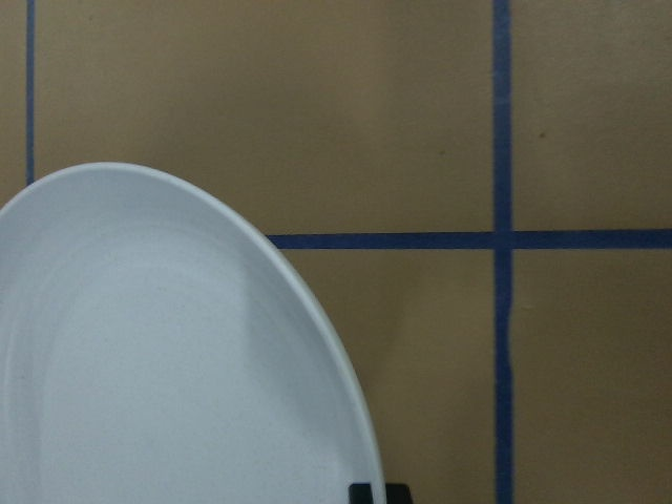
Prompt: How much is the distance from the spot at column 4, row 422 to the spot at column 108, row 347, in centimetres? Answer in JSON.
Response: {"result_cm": 7.4}

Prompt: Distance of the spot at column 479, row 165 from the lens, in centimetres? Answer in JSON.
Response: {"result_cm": 27.9}

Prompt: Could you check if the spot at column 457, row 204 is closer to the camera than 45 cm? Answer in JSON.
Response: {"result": true}

